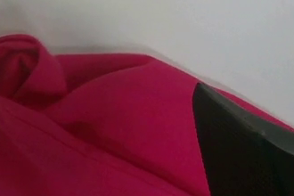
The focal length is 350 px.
How far must I translate sideways so my jaws align with the red cloth seen at (113, 171)?
Answer:
right: 0.013 m
What's the range from the camera to the red cloth seen at (113, 171)?
Answer:
0.256 m
